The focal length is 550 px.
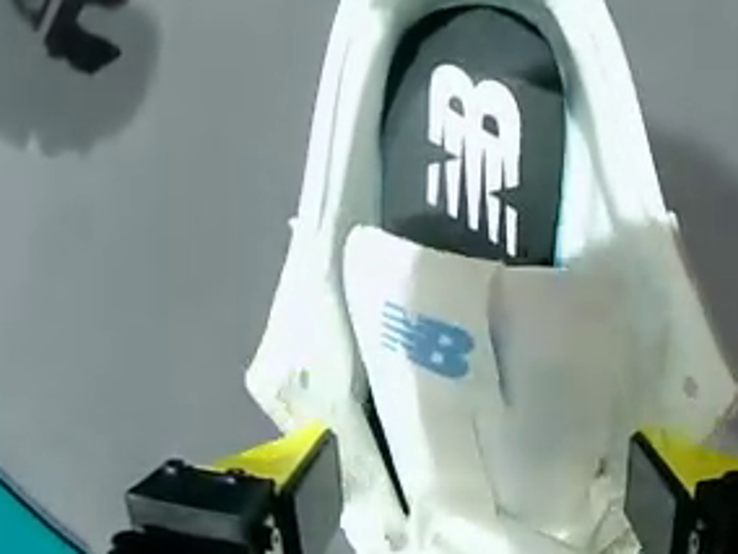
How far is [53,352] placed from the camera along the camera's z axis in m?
0.30

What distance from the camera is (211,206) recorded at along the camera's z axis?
25.0 cm

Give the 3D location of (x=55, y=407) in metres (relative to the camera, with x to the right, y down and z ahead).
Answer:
(-0.201, 0.082, 0.299)

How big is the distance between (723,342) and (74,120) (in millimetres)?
351

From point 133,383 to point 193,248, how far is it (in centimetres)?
8.3

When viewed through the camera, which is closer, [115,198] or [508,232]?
[508,232]

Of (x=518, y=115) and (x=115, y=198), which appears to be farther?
(x=115, y=198)

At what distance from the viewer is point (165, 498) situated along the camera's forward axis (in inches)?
2.77

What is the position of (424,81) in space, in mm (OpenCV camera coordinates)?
(16, -63, 171)

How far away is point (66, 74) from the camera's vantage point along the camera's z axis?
289 mm

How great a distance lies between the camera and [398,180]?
0.18 meters

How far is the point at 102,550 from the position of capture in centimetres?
29.6

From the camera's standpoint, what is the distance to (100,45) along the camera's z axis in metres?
0.28

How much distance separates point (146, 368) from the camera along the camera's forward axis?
268 millimetres

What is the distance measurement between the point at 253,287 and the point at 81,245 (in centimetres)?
12.1

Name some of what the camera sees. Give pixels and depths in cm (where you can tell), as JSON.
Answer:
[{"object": "black insole", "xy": [471, 131], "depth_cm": 16.7}, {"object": "tongue", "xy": [450, 368]}]

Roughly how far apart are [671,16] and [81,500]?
41.3cm

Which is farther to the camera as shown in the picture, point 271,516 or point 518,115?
point 518,115
